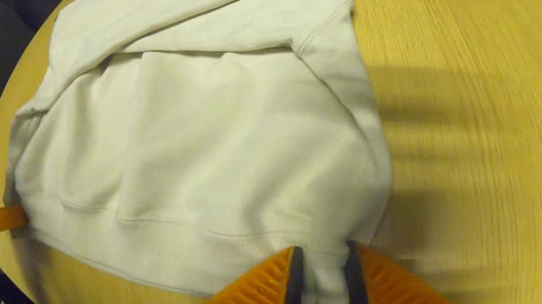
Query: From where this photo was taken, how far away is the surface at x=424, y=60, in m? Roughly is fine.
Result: roughly 0.17 meters
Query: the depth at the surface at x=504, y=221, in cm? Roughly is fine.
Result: roughly 12 centimeters
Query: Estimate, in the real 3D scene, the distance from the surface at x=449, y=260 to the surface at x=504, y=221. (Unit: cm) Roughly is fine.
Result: roughly 4 centimeters
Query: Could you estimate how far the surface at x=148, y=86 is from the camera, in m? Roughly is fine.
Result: roughly 0.19 meters
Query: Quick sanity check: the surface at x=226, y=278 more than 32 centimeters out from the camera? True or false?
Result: false
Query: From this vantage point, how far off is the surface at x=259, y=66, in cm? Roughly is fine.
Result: roughly 19 centimeters
